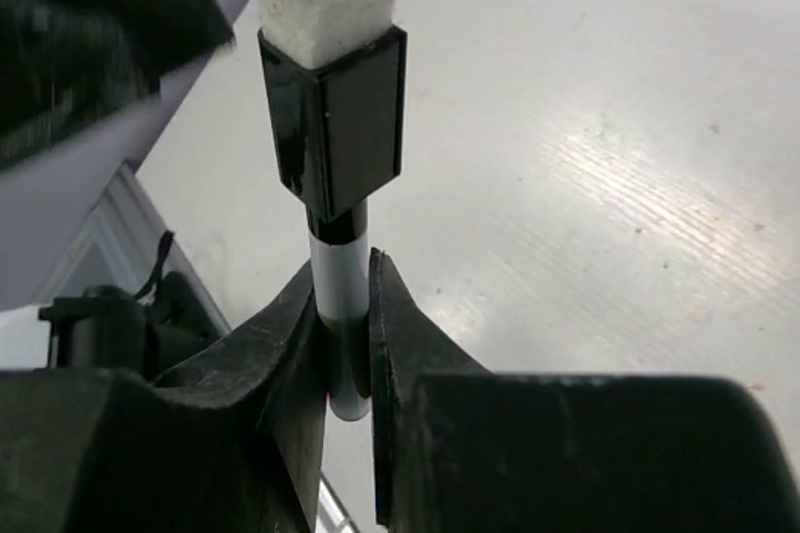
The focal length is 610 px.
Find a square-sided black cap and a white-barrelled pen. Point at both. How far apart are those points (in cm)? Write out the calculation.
Square-sided black cap: at (337, 120), depth ~ 8.3 cm
White-barrelled pen: at (334, 245), depth ~ 10.3 cm
Difference in the image plane ~ 1.9 cm
Depth difference = 10.3 - 8.3 = 2.0 cm
Straight-line distance = sqrt(difference in the image plane**2 + depth difference**2) = sqrt(1.9**2 + 2.0**2) = 2.8 cm
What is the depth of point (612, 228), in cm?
38.1
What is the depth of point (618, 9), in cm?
41.9
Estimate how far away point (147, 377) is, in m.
0.48
